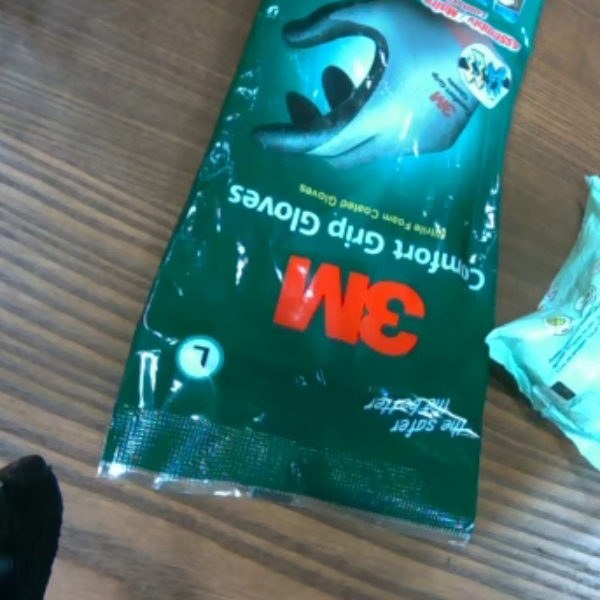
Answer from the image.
How much space is there between your fingertips and the green glove pack located at (x=301, y=397) (m)? Number only.
0.118
How far forward along the tool axis does the pale green packet sit relative to the gripper's fingertips (m)? Number only.
0.137
lateral delta fingertips to the pale green packet
(Unit: m) Number only. Count left as positive.
-0.083
